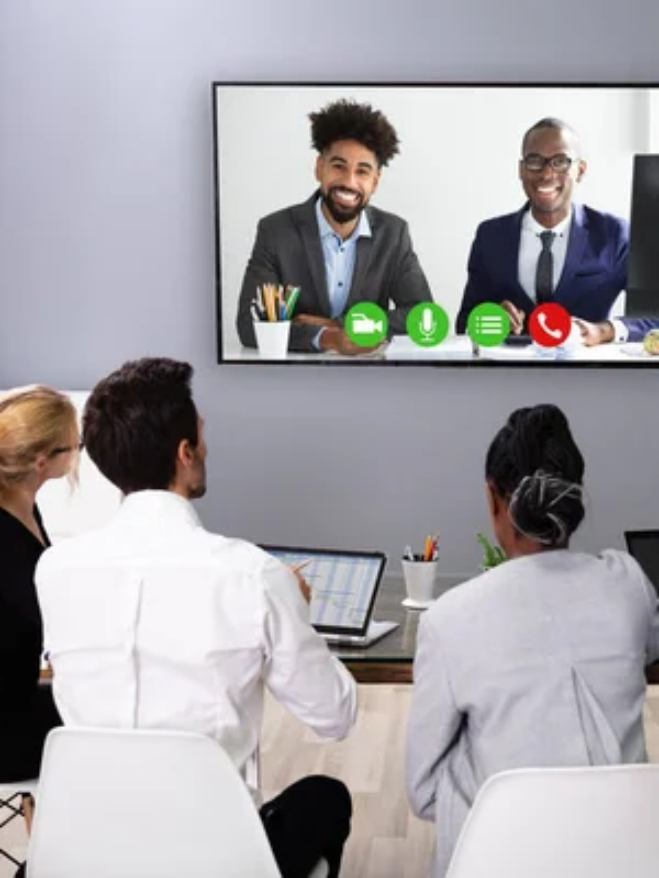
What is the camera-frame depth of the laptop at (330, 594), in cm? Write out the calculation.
Opposite edges: (268, 553), (384, 553)
True span parallel to the image plane: about 24.7 cm
Apparent span = 384 - 268 = 116 px
Focal length: about 1270 px
Distance from the camera = focal length * true span / apparent span = 1270 * 24.7 / 116 = 270.4 cm
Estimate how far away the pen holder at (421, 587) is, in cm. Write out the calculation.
Opposite edges: (419, 560), (419, 608)
True span parallel to the image plane: about 10.9 cm
Apparent span = 608 - 560 = 48 px
Distance from the camera = focal length * true span / apparent span = 1270 * 10.9 / 48 = 288.4 cm
